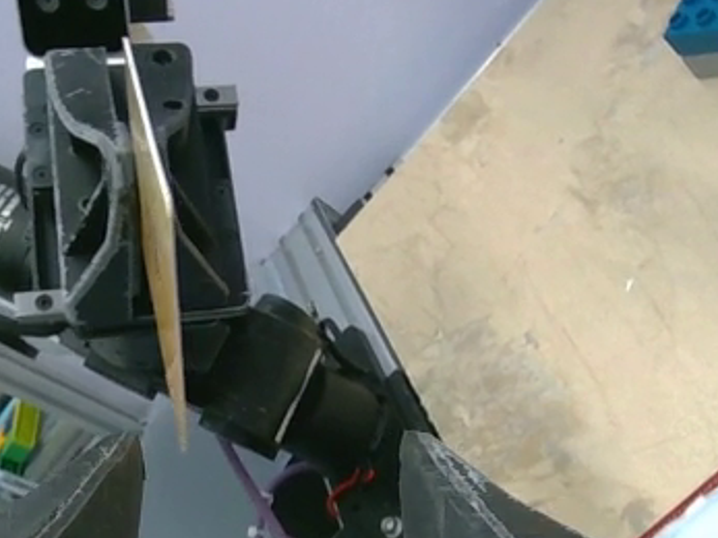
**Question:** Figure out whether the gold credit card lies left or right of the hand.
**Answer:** left

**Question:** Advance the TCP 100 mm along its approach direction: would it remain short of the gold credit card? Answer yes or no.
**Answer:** No

